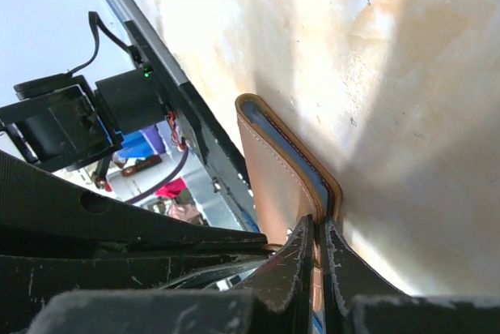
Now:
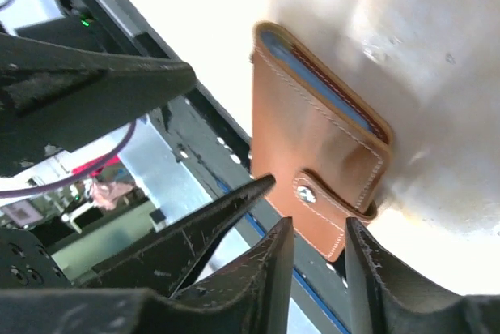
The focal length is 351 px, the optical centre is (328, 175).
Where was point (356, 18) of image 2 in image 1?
[296, 86]
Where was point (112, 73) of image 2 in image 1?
moved
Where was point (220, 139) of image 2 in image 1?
[240, 175]
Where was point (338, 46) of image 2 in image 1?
[290, 106]
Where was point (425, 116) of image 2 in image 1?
[351, 169]
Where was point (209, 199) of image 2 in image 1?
[239, 227]
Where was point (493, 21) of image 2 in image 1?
[370, 95]
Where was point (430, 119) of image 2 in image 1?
[355, 172]
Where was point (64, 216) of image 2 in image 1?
hidden
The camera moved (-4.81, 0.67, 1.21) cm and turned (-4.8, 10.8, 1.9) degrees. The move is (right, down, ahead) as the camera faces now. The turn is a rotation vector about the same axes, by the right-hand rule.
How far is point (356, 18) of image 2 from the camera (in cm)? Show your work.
Match in image 1: (296, 86)
Lens distortion: small
With the camera's turn undone = (296, 86) rotated by (4.8, -10.8, -1.9) degrees = (222, 52)
Parallax in x = 222 - 356 = -134 px
Pixels from centre = 222 - 328 = -106 px
Depth = (focal length * move right - pixels from centre * move ahead) / parallax = (351 * (-4.81) - (-106) * 1.21) / (-134) = (-1688.31 - (-128.26)) / (-134) = -1560.05 / (-134) = 11.6 cm
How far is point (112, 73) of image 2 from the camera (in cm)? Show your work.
Match in image 1: it moved, so can't triangulate
Depth: about 11.2 cm
